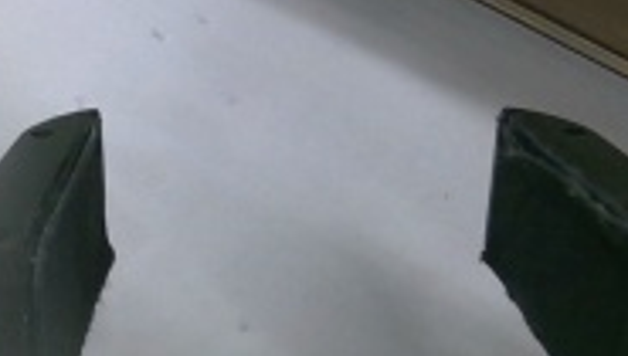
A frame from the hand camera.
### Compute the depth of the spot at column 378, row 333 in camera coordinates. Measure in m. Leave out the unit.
0.13

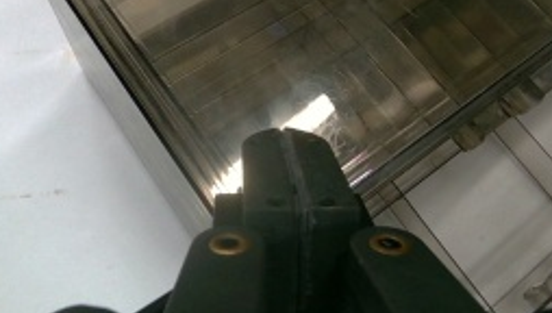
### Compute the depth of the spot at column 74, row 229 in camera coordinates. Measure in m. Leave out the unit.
0.20

